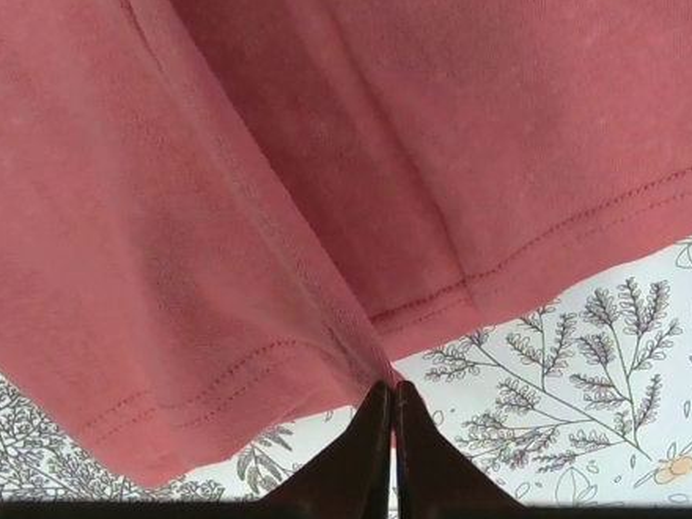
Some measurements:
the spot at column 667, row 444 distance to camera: 0.223 meters
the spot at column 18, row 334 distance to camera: 0.172 meters
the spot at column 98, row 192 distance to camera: 0.157 meters
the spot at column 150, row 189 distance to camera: 0.154 meters
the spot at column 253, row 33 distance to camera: 0.142 meters
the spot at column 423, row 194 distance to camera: 0.162 meters
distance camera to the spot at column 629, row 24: 0.140 meters
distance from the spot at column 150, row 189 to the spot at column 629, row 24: 0.119 meters
